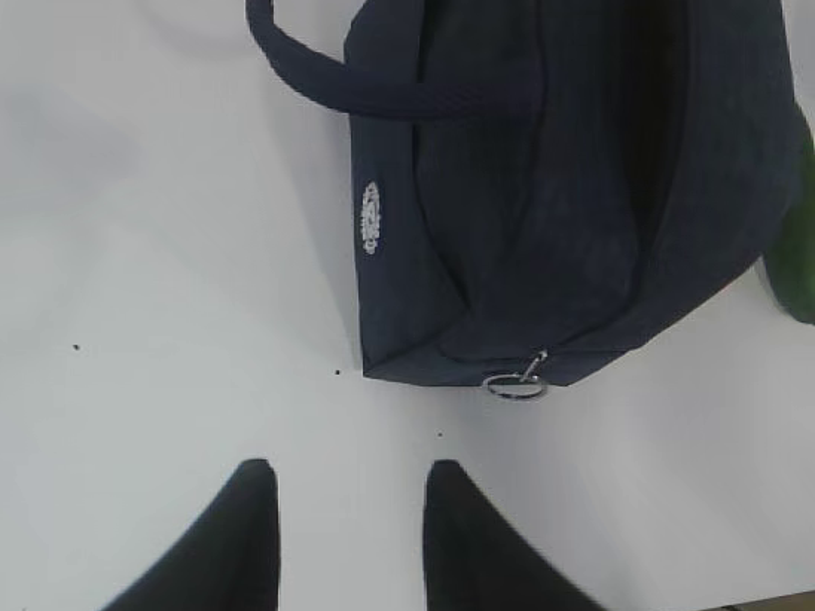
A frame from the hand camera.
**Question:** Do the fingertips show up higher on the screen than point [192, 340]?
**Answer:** no

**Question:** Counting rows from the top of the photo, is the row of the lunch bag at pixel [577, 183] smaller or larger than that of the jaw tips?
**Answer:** smaller

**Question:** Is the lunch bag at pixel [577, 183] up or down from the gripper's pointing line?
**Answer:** up

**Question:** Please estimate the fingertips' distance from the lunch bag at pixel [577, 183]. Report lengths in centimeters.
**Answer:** ~15.6 centimetres

